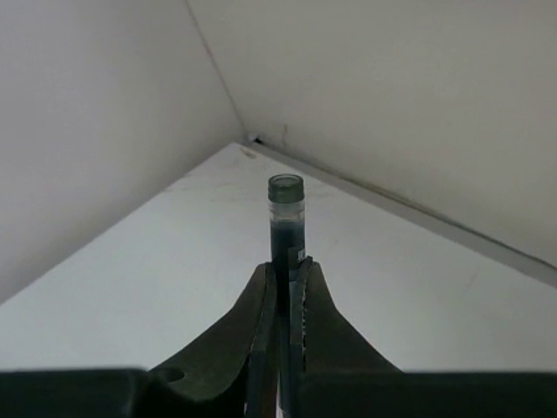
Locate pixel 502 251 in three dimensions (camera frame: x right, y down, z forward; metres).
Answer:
(0.207, 0.039, 0.466)

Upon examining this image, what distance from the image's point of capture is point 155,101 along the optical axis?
0.72m

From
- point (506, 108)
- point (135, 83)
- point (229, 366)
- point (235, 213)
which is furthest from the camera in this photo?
point (135, 83)

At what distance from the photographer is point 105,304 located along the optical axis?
0.59 meters

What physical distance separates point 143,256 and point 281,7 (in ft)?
1.07

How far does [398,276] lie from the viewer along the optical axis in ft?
1.57

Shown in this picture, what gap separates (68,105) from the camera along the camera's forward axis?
657 mm

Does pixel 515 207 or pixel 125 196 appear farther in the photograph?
pixel 125 196

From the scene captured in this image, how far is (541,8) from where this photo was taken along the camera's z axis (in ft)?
1.00

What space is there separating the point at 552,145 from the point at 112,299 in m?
0.47

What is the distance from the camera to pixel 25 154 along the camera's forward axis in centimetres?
64.6

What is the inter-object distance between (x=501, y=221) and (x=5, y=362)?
52.6cm

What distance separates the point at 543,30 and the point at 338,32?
20.7cm

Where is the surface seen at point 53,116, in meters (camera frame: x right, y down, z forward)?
(-0.275, -0.114, 0.650)

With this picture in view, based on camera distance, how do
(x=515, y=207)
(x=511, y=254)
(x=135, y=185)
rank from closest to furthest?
(x=515, y=207) < (x=511, y=254) < (x=135, y=185)

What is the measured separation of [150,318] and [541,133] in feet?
1.33

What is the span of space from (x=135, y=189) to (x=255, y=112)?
0.20m

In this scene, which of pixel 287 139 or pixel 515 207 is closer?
pixel 515 207

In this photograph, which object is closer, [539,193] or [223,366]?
[223,366]

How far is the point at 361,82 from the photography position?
1.638 ft

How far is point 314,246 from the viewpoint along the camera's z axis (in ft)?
1.79

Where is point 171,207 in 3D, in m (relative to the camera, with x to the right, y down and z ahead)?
(-0.140, -0.003, 0.693)

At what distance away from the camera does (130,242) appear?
25.96 inches
